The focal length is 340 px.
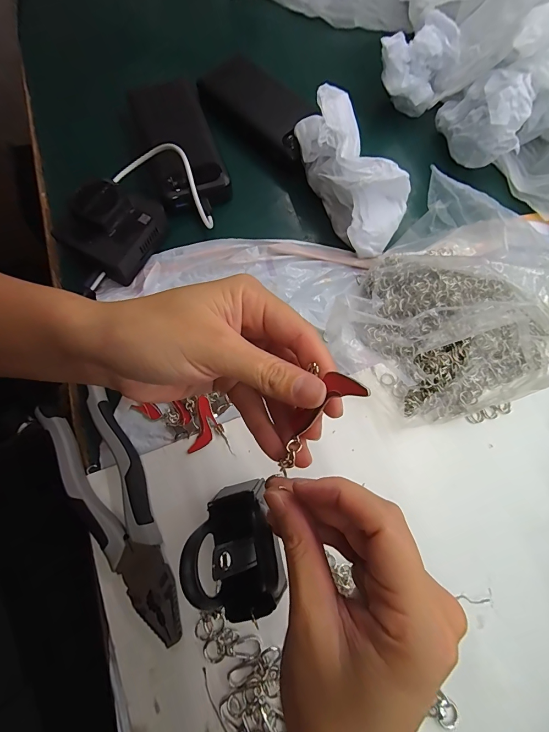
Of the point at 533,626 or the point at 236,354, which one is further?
the point at 533,626

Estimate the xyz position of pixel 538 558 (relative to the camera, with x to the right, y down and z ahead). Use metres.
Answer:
(0.207, 0.151, 0.267)

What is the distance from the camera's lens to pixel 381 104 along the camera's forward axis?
43.2 cm

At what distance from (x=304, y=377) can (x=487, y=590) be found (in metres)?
0.24

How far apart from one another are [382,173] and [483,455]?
249 millimetres

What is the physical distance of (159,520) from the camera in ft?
0.86

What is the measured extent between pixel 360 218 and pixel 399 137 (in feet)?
0.74

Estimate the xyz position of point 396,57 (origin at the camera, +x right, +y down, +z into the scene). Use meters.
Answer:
(0.122, -0.310, 0.343)

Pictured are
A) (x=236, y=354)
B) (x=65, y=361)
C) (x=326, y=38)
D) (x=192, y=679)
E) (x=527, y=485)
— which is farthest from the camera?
(x=326, y=38)

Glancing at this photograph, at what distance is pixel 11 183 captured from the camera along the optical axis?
2.178ft

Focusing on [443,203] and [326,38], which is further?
[326,38]

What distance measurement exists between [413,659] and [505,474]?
22.5 cm

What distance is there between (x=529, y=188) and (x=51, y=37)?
85.1cm

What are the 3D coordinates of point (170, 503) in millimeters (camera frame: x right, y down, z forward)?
(-81, 108, 267)

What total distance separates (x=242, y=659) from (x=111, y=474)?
164 millimetres

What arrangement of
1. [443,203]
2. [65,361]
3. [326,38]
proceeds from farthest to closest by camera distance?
[326,38]
[443,203]
[65,361]

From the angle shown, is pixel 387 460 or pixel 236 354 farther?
pixel 387 460

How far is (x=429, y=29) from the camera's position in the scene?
34.4 cm

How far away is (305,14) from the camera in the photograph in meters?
0.45

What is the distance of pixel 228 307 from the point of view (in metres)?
0.17

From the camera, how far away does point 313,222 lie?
0.36m

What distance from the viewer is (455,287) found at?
29.7 centimetres

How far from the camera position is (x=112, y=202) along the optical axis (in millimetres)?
300
